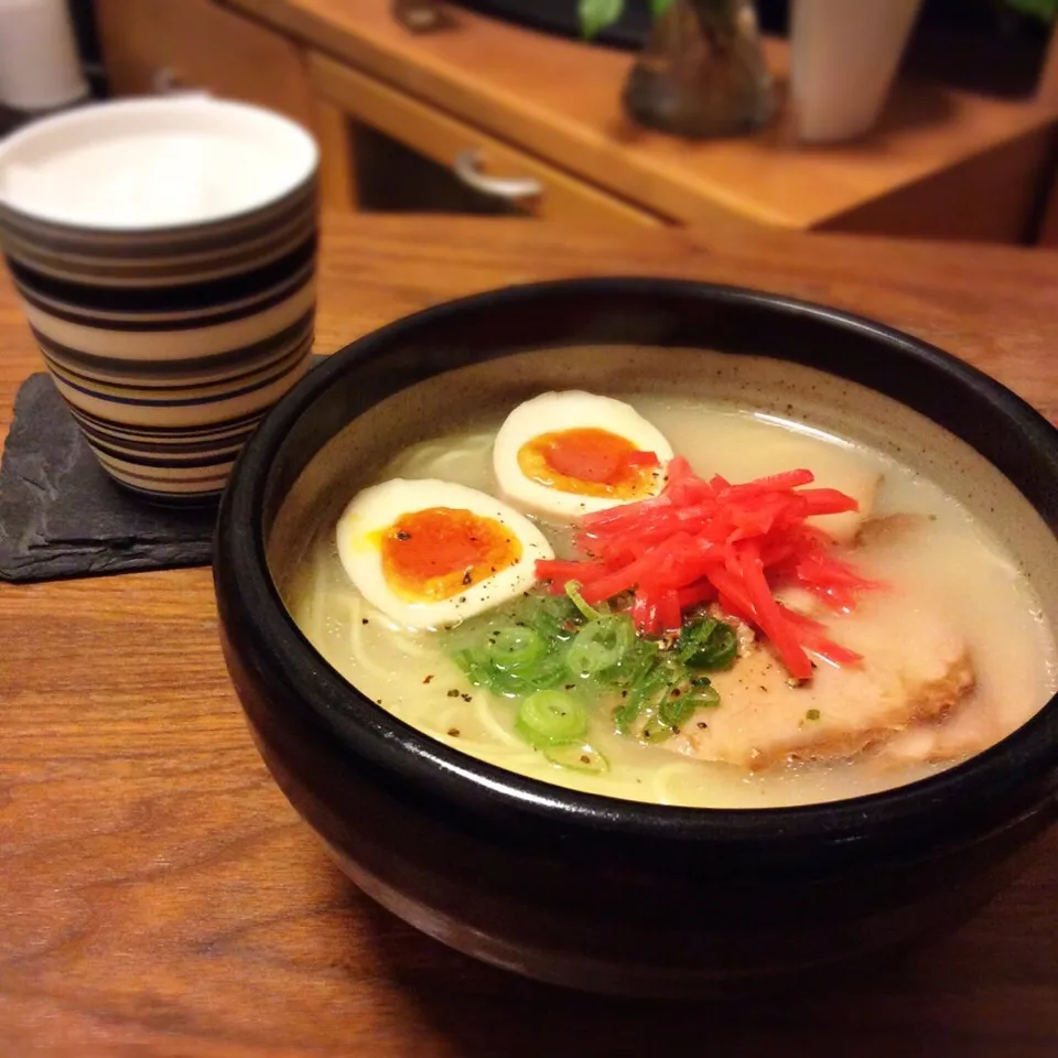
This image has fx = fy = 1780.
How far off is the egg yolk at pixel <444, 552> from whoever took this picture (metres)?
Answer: 0.447 metres.
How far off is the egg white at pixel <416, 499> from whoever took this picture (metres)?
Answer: 0.454 metres.
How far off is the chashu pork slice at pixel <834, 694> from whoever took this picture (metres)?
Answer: 0.419 metres.
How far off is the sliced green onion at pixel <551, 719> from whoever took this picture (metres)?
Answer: 0.399 metres.
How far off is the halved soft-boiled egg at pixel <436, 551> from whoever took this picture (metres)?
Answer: 0.446 metres.
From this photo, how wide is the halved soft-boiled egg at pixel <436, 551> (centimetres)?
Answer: 3.6 centimetres.
